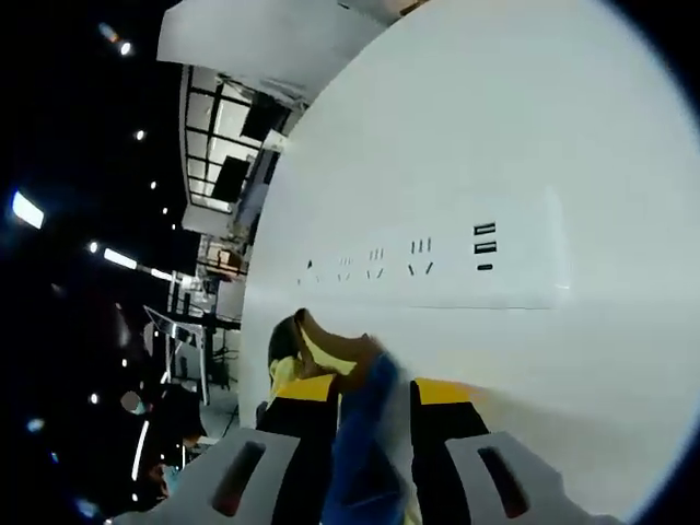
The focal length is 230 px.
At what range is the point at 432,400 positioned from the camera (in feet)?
0.269

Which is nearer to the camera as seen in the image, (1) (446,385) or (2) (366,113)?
(1) (446,385)

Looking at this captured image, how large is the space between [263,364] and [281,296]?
6.18 inches

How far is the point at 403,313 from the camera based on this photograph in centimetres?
14.8

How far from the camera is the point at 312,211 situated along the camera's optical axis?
12.59 inches

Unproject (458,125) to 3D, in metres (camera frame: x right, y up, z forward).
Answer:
(0.071, 0.111, 0.136)

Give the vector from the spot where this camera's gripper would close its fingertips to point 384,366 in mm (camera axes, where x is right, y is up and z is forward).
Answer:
(2, -4, 11)

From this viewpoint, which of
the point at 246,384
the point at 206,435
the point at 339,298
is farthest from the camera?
the point at 206,435

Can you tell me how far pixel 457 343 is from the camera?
112 mm

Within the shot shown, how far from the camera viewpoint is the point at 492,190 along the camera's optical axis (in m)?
0.111

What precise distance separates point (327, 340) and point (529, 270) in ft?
0.567

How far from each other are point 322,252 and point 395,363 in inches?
6.42

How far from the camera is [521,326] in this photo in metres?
0.087

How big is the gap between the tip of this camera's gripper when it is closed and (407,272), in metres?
0.064

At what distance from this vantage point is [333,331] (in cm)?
21.1

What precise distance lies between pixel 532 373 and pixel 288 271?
13.43 inches

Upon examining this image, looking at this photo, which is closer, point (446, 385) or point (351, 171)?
point (446, 385)

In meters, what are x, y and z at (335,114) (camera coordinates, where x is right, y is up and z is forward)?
(-0.057, 0.315, 0.375)

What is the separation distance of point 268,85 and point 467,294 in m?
2.392

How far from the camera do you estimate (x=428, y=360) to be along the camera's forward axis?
0.124 metres

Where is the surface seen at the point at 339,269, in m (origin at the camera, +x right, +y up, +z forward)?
(-0.024, 0.004, 0.223)

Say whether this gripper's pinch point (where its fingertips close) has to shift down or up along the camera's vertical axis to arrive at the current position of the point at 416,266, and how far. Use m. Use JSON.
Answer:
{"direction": "up", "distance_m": 0.060}

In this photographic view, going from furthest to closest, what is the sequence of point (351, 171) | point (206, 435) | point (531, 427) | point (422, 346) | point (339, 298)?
1. point (206, 435)
2. point (351, 171)
3. point (339, 298)
4. point (422, 346)
5. point (531, 427)

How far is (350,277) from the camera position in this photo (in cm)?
20.6

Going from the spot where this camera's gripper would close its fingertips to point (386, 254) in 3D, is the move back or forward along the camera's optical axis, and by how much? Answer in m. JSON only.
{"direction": "forward", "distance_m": 0.046}

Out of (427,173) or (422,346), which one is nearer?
(422,346)

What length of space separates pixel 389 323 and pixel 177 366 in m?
6.733
